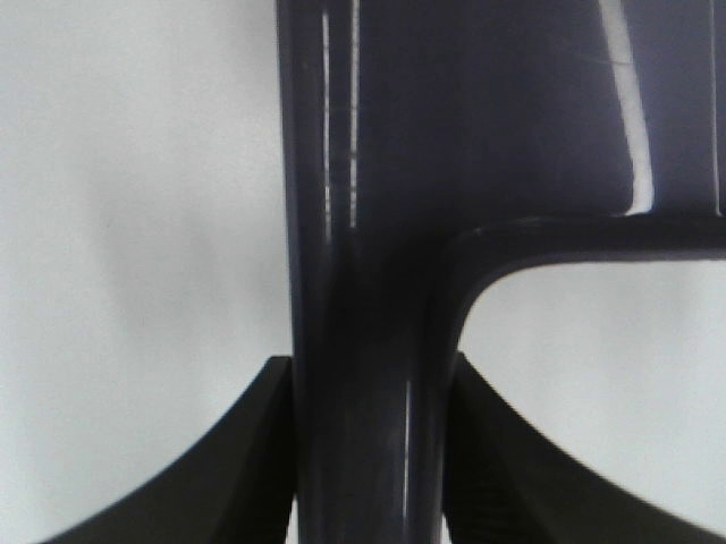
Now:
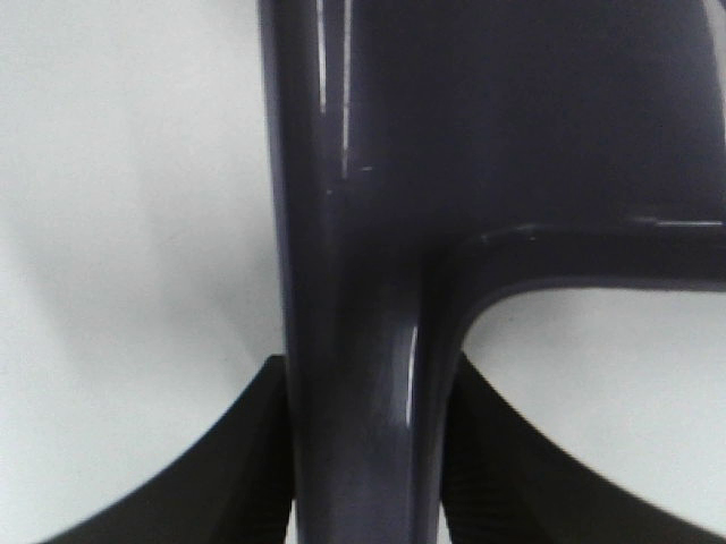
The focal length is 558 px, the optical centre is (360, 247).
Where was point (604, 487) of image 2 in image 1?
on the gripper
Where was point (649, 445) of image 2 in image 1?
[581, 343]
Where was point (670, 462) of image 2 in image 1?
[595, 359]
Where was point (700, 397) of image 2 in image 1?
[620, 306]
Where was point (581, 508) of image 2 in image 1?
on the gripper
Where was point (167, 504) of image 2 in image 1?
on the gripper
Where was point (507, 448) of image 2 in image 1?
on the gripper
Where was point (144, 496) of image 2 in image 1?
on the gripper
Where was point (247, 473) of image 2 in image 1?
on the gripper
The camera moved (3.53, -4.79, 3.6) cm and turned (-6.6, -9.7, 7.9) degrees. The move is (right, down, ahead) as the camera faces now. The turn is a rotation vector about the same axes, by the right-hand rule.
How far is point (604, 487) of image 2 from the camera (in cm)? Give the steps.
Match in image 1: it moves with the camera, so can't triangulate
Estimated depth: about 7.1 cm
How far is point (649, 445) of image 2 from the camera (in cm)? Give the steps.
Match in image 1: (581, 343)
Lens distortion: small
Corrected for the turn = (581, 343) rotated by (6.6, 9.7, -7.9) degrees = (704, 243)
Disparity in y = 243 - 445 = -202 px
Pixels from centre = 243 - 247 = -4 px
Depth = (focal length * move down - pixels from centre * move ahead) / disparity = (558 * (-4.79) - (-4) * 3.6) / (-202) = (-2672.82 - (-14.4)) / (-202) = -2658.42 / (-202) = 13.2 cm
